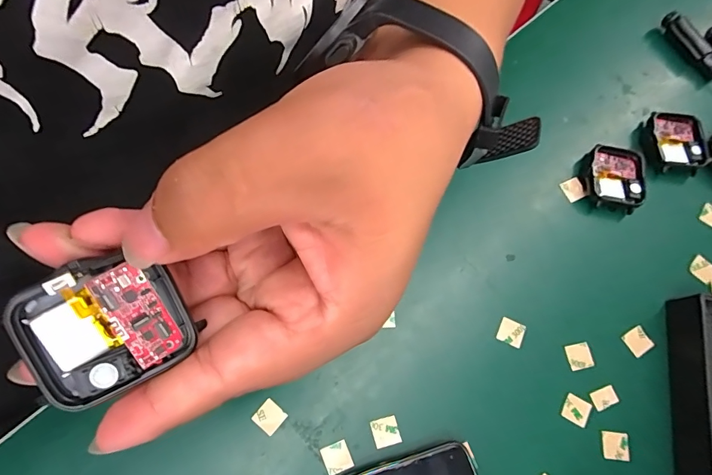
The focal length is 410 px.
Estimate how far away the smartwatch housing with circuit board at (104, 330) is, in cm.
11.5
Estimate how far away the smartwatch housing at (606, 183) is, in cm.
28.3
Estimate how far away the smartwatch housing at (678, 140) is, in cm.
29.3
